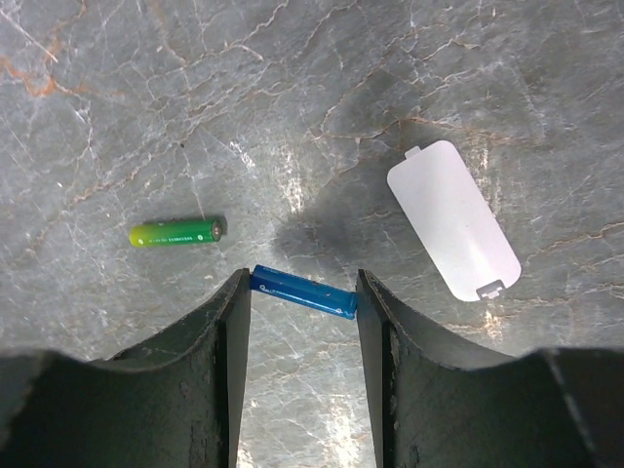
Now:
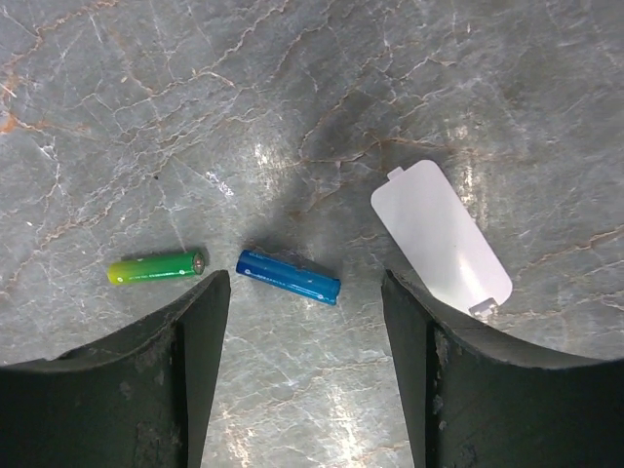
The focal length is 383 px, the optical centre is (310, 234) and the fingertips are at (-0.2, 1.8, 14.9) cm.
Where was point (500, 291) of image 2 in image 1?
[509, 274]
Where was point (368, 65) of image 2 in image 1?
[393, 45]
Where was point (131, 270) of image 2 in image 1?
[151, 233]
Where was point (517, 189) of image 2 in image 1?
[532, 174]
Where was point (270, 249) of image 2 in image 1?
[286, 221]
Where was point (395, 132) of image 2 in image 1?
[415, 111]
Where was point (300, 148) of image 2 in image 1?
[322, 123]
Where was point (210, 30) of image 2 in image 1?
[244, 5]
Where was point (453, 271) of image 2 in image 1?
[463, 253]
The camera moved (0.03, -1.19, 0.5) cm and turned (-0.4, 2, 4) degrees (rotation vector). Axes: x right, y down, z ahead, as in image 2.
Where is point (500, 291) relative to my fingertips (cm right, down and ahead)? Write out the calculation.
Match in image 1: (509, 274)
Lens distortion: small
Corrected for the turn = (509, 274) rotated by (0.4, -2, -4) degrees = (494, 257)
Shift in y = 257 - 291 = -34 px
Pixels from centre = 257 - 234 = 23 px
Depth = (focal length × move down - pixels from centre × move ahead) / shift = (383 × (-1.19) - 23 × 0.5) / (-34) = (-455.77 - 11.5) / (-34) = -467.27 / (-34) = 13.7 cm
Right of the camera = (x - centre x) × depth / focal length = (500 - 310) × 13.7 / 383 = 6.8 cm
Down from the camera = (y - centre y) × depth / focal length = (291 - 234) × 13.7 / 383 = 2.0 cm
Offset = (right, down, depth) - fingertips = (6.8, 2.0, 13.7) - (-0.2, 1.8, 14.9) = (7.0, 0.2, -1.2) cm
Between the fingers? no
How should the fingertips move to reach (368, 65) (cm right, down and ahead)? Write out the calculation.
Match in image 1: (393, 45)
Lens distortion: small
Corrected for the turn = (393, 45) rotated by (0.4, -2, -4) degrees = (366, 38)
Shift in y = 38 - 65 = -27 px
Pixels from centre = 38 - 234 = -196 px
Depth = (focal length × move down - pixels from centre × move ahead) / shift = (383 × (-1.19) - (-196) × 0.5) / (-27) = (-455.77 - (-98)) / (-27) = -357.77 / (-27) = 13.3 cm
Right of the camera = (x - centre x) × depth / focal length = (368 - 310) × 13.3 / 383 = 2.0 cm
Down from the camera = (y - centre y) × depth / focal length = (65 - 234) × 13.3 / 383 = -5.9 cm
Offset = (right, down, depth) - fingertips = (2.0, -5.9, 13.3) - (-0.2, 1.8, 14.9) = (2.2, -7.7, -1.6) cm
Between the fingers? no
